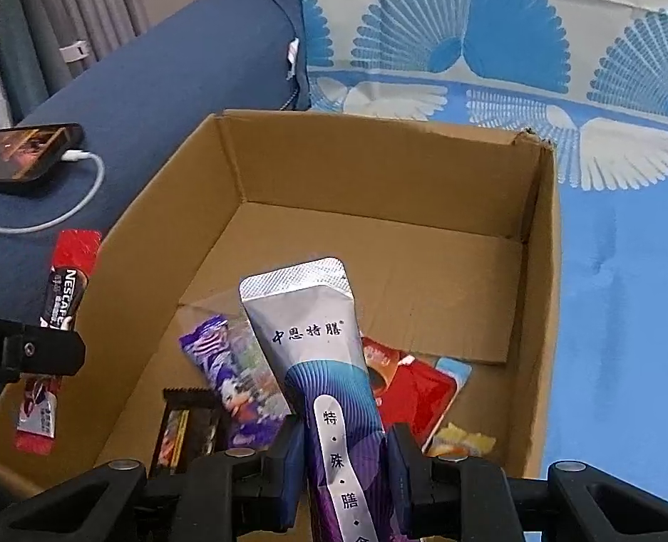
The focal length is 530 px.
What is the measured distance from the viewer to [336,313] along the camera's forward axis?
161mm

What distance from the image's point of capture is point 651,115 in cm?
52.3

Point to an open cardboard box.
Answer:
(539, 228)

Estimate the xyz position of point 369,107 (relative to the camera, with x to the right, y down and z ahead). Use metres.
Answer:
(0.043, -0.202, 0.638)

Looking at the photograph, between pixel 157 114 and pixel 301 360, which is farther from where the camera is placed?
pixel 157 114

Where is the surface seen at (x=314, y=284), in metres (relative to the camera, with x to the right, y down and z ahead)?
(-0.006, 0.004, 0.169)

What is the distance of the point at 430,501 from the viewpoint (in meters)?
0.088

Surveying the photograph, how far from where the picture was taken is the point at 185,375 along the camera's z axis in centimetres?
36.2

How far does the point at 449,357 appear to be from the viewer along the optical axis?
349 millimetres

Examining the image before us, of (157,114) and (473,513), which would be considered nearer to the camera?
(473,513)

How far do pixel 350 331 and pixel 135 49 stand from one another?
48.6cm

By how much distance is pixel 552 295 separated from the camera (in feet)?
0.831

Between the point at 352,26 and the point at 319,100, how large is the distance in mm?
109

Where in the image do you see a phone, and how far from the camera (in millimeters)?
(8, 157), 361 millimeters

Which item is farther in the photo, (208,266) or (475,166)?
(208,266)

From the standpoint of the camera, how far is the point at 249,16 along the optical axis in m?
0.571

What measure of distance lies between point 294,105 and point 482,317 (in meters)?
0.394

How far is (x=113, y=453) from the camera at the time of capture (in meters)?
0.323

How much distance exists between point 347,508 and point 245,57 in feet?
1.709
